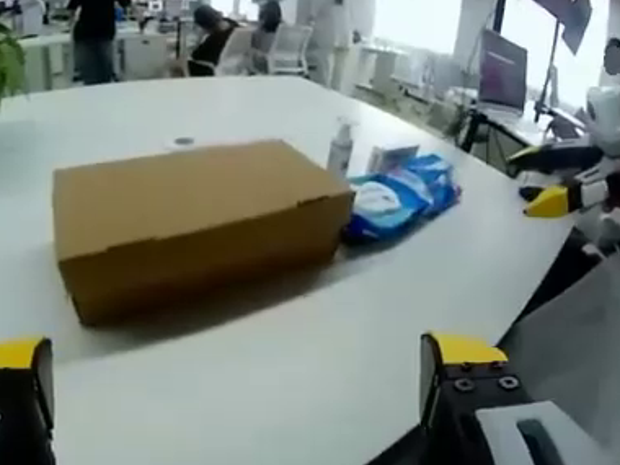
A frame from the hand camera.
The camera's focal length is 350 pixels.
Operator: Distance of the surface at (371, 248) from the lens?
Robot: 448 millimetres.
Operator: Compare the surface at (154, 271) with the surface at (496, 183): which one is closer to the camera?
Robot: The surface at (154, 271).
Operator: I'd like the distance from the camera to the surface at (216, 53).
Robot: 2418 millimetres.
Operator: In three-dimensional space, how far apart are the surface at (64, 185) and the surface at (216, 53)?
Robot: 2599 millimetres.
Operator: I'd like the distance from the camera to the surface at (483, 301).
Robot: 399 millimetres.
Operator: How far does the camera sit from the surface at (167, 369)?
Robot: 253 millimetres.
